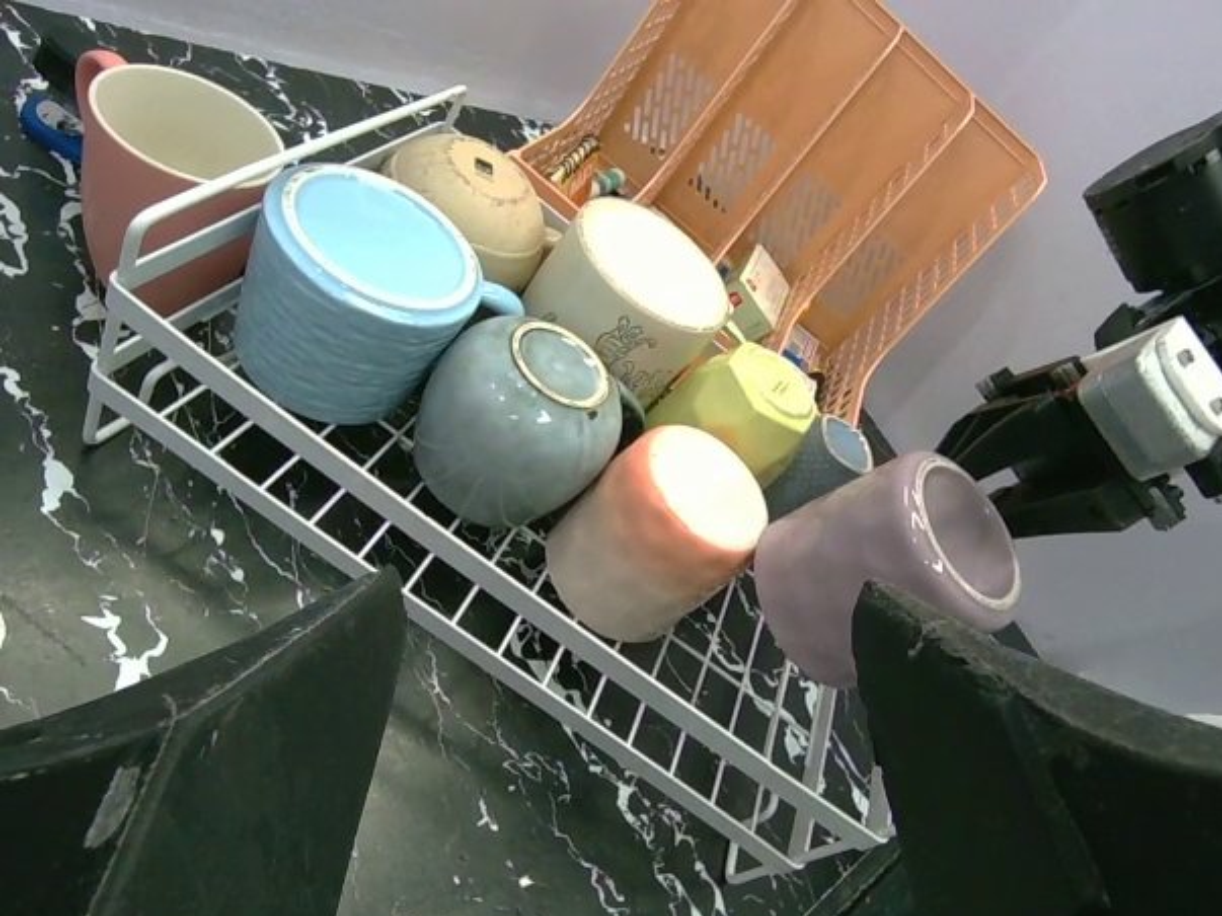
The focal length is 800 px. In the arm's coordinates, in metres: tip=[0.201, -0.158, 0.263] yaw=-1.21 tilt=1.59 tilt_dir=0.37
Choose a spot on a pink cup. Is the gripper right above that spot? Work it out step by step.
Pink cup: pixel (169, 130)
Going straight down, the gripper lands at: (263, 893)
Offset right in the picture ≈ -0.163 m
Offset up in the picture ≈ 0.303 m
Picture right, in the arm's axes = (cos(yaw), sin(yaw)) = (cos(-1.21), sin(-1.21)) = (0.353, -0.936)
Picture up, in the arm's axes = (-sin(yaw), cos(yaw)) = (0.936, 0.353)
Move = offset right × picture right + offset up × picture up = -0.163 × (0.353, -0.936) + 0.303 × (0.936, 0.353) = (0.226, 0.260) m
New position = tip + move = (0.201, -0.158) + (0.226, 0.260) = (0.427, 0.102) m
Length of the move = √(0.226² + 0.260²) = 0.344 m
Lined up (within 0.02 m)? 0.344 ≥ 0.02, so no
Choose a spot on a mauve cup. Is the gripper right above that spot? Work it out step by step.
Mauve cup: pixel (917, 527)
Going straight down, the gripper lands at: (263, 893)
Offset right in the picture ≈ 0.162 m
Offset up in the picture ≈ 0.114 m
Picture right, in the arm's axes = (cos(yaw), sin(yaw)) = (cos(-1.21), sin(-1.21)) = (0.353, -0.936)
Picture up, in the arm's axes = (-sin(yaw), cos(yaw)) = (0.936, 0.353)
Move = offset right × picture right + offset up × picture up = 0.162 × (0.353, -0.936) + 0.114 × (0.936, 0.353) = (0.164, -0.111) m
New position = tip + move = (0.201, -0.158) + (0.164, -0.111) = (0.365, -0.269) m
Length of the move = √(0.164² + (-0.111)²) = 0.198 m
Lined up (within 0.02 m)? 0.198 ≥ 0.02, so no
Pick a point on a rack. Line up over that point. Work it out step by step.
Rack: pixel (681, 714)
Going straight down, the gripper lands at: (263, 893)
Offset right in the picture ≈ 0.125 m
Offset up in the picture ≈ 0.068 m
Picture right, in the arm's axes = (cos(yaw), sin(yaw)) = (cos(-1.21), sin(-1.21)) = (0.353, -0.936)
Picture up, in the arm's axes = (-sin(yaw), cos(yaw)) = (0.936, 0.353)
Move = offset right × picture right + offset up × picture up = 0.125 × (0.353, -0.936) + 0.068 × (0.936, 0.353) = (0.108, -0.093) m
New position = tip + move = (0.201, -0.158) + (0.108, -0.093) = (0.309, -0.251) m
Length of the move = √(0.108² + (-0.093)²) = 0.143 m
Lined up to begin with (within 0.02 m)? 0.143 ≥ 0.02, so no
